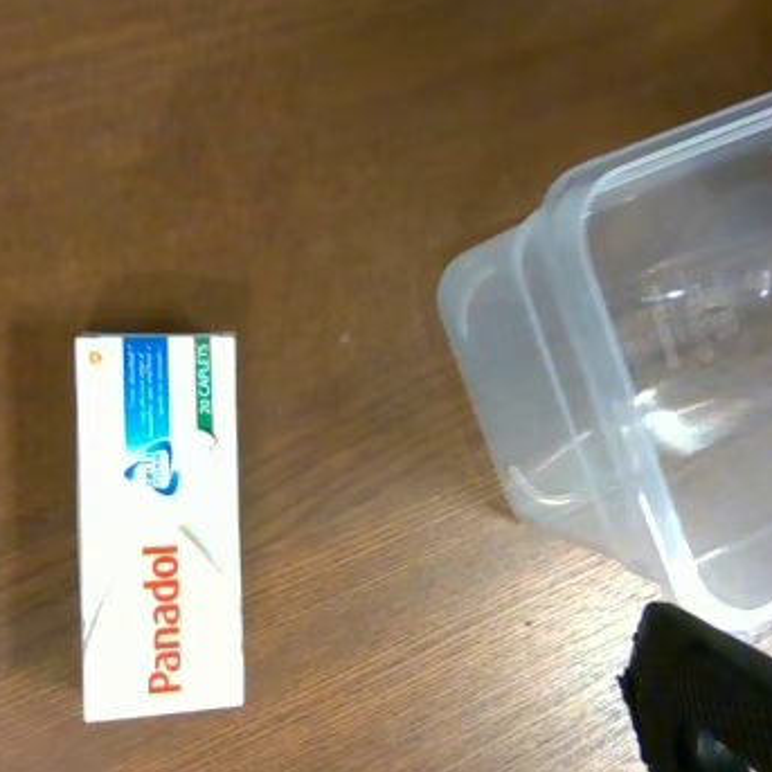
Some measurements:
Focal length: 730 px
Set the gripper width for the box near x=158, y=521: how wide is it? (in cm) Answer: 5.0 cm
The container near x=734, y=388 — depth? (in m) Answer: 0.311 m
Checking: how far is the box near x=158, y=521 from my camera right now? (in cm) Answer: 23.1 cm
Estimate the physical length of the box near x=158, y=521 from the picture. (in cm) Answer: 11.9 cm
